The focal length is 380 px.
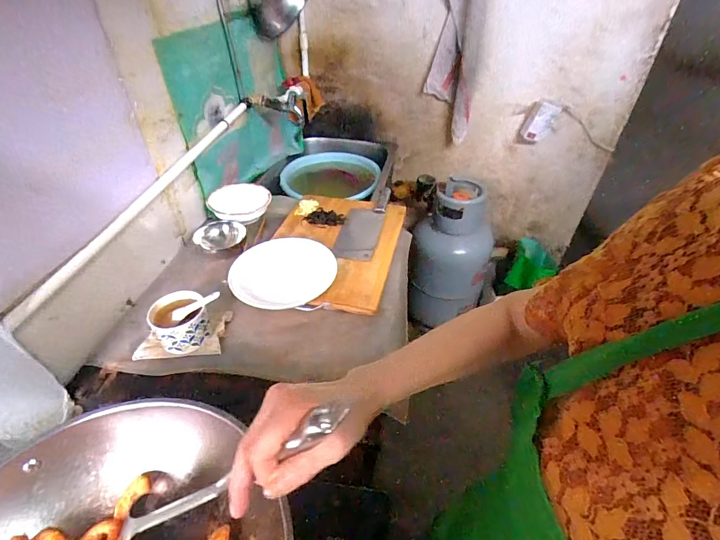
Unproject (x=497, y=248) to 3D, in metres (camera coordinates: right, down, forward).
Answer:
(0.596, -0.095, 1.637)

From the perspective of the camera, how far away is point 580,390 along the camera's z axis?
0.716ft

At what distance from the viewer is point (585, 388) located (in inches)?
8.51

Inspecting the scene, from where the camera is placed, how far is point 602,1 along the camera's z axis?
1139 mm

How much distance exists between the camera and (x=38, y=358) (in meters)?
0.54

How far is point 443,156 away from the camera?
55.56 inches

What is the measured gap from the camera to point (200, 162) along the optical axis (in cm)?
89.2

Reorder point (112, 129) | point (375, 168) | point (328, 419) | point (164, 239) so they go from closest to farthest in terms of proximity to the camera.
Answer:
1. point (328, 419)
2. point (112, 129)
3. point (164, 239)
4. point (375, 168)

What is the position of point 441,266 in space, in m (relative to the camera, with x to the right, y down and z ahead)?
(0.314, -0.014, 1.458)

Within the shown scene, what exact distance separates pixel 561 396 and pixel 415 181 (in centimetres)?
129.5

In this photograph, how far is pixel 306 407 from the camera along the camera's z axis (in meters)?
0.29

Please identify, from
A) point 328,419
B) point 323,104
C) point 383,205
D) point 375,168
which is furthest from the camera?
point 375,168

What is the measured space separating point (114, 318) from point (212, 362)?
0.742ft

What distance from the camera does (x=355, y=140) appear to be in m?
1.41

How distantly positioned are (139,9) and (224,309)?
540 millimetres

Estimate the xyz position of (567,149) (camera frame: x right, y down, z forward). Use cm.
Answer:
(77.2, -44.9, 139.9)

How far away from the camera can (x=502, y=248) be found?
1.64 metres

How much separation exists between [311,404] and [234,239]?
642mm

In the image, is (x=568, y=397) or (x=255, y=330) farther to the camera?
(x=255, y=330)

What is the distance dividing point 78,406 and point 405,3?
1284mm

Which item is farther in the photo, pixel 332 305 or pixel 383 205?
pixel 383 205

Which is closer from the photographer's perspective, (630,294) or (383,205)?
(630,294)

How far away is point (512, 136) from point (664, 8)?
52.9 cm
